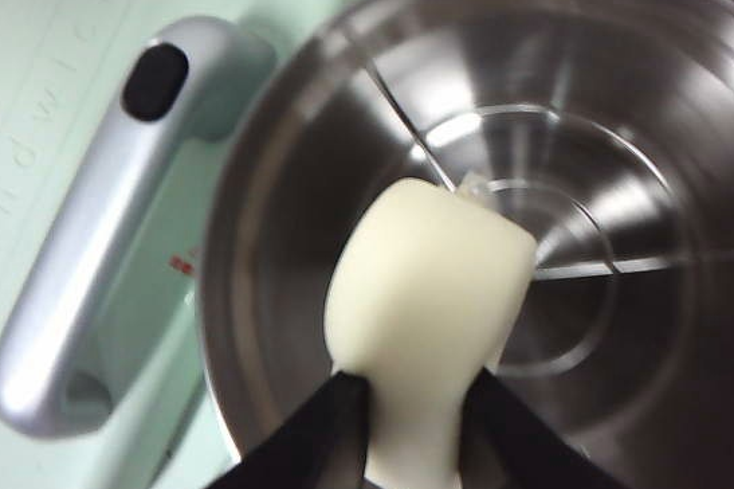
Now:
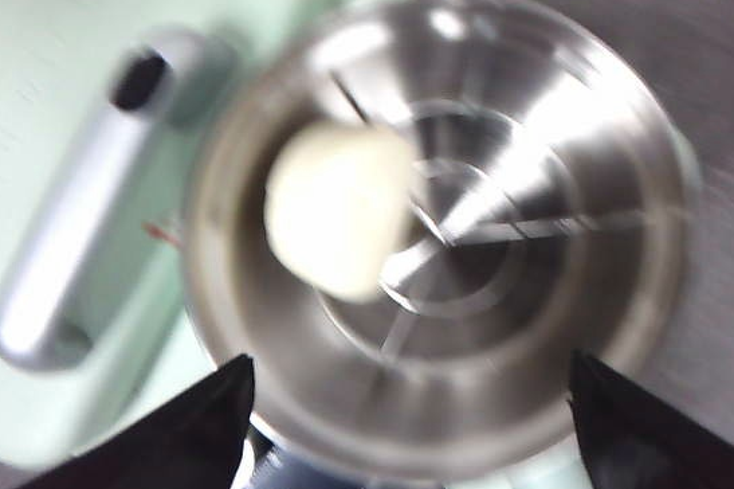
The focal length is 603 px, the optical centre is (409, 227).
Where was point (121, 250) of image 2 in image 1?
[143, 286]
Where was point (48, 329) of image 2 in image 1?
[48, 383]
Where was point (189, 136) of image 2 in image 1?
[223, 152]
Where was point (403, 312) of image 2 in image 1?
hidden
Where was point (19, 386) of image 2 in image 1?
[29, 441]
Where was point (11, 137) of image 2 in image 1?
[29, 156]
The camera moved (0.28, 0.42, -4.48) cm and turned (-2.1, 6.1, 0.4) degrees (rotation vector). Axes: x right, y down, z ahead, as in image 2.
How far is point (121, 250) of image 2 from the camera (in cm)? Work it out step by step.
Match in image 1: (143, 286)
Lens distortion: small
With the camera's turn undone = (143, 286) rotated by (2.1, -6.1, -0.4) degrees = (64, 269)
Disparity in x = 64 - 121 = -57 px
Pixels from centre = 64 - 409 = -345 px
Depth = (focal length * move right - pixels from centre * move ahead) / disparity = (603 * 0.28 - (-345) * (-4.48)) / (-57) = (168.84 - 1545.6) / (-57) = -1376.76 / (-57) = 24.2 cm
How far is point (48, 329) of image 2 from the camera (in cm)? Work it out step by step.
Match in image 1: (48, 383)
Lens distortion: small
With the camera's turn undone = (48, 383) rotated by (2.1, -6.1, -0.4) degrees = (-40, 373)
Disparity in x = -40 - 48 = -88 px
Pixels from centre = -40 - 409 = -449 px
Depth = (focal length * move right - pixels from centre * move ahead) / disparity = (603 * 0.28 - (-449) * (-4.48)) / (-88) = (168.84 - 2011.52) / (-88) = -1842.68 / (-88) = 20.9 cm
